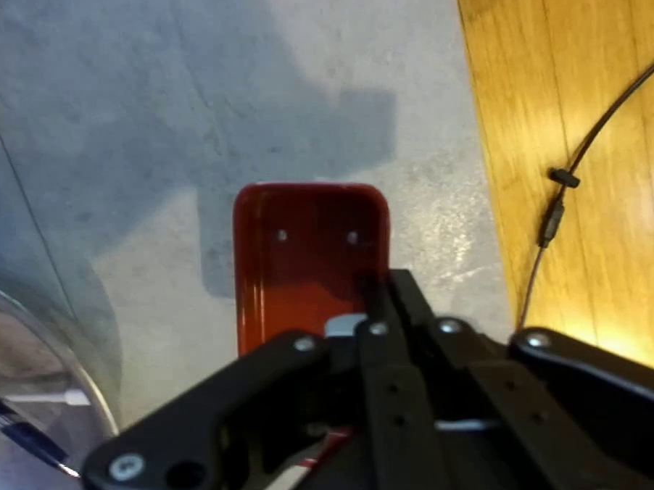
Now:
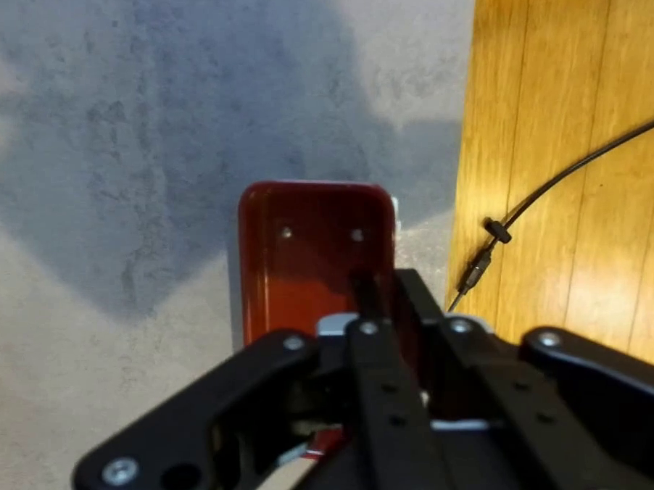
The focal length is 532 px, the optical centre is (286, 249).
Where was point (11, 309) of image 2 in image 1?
hidden
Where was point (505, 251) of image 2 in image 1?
[576, 195]
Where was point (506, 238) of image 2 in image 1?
[574, 182]
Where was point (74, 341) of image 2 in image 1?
hidden
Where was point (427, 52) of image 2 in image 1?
[446, 144]
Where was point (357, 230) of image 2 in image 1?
moved
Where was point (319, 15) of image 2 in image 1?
[355, 142]
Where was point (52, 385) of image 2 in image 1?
hidden
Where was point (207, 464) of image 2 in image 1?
on the gripper
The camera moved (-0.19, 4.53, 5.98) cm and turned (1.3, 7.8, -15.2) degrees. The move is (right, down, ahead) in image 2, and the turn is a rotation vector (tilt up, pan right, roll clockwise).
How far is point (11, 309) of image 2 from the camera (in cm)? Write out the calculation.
In image 1: hidden, so can't triangulate
Depth ≈ 22.1 cm
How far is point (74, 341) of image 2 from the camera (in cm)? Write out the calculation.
In image 1: hidden, so can't triangulate
Depth ≈ 22.5 cm
